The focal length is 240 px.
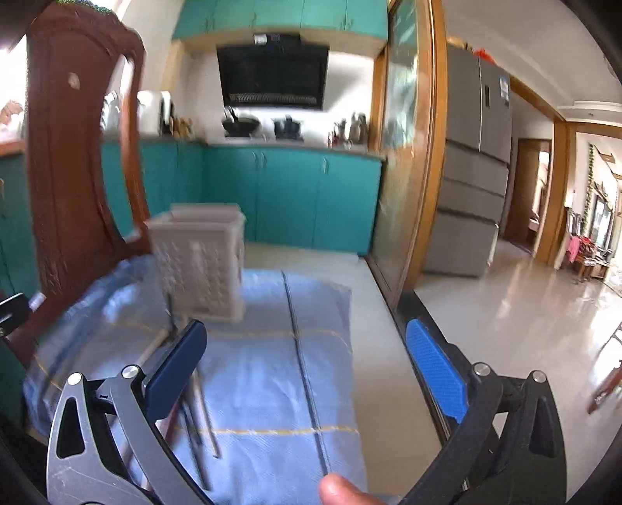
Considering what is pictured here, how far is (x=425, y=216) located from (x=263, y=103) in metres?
1.662

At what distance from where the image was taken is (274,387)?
24.6 centimetres

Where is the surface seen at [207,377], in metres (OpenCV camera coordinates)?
(-0.123, 0.154, 0.247)

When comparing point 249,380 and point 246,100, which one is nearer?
point 249,380

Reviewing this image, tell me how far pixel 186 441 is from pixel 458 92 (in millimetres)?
2044

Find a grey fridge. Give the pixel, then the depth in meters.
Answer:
(474,163), 1.329 meters

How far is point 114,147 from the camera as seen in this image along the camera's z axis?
66.1cm

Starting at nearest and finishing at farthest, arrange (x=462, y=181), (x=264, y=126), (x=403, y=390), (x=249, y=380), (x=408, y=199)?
(x=249, y=380)
(x=403, y=390)
(x=408, y=199)
(x=462, y=181)
(x=264, y=126)

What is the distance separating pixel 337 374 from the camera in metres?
0.273

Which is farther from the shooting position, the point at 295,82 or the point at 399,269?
the point at 295,82

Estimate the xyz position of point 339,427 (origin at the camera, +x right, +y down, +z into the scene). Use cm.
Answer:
(3.3, 18.4, 20.0)

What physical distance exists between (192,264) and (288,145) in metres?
1.408

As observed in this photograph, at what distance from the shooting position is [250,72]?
152.6 centimetres

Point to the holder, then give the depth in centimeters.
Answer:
(202, 264), 31.5 centimeters

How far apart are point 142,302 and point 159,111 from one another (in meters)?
1.178

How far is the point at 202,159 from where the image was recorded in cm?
151.9

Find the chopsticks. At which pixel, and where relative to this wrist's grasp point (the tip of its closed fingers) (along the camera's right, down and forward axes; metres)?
[205, 415], offset (-0.110, 0.139, 0.066)

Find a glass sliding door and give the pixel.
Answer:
[404, 175]

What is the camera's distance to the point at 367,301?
127.5 centimetres

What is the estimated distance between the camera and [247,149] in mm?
1526

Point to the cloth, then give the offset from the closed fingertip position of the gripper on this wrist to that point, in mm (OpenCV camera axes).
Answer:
[272,369], offset (-46, 112, 145)

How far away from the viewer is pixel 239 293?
0.364m
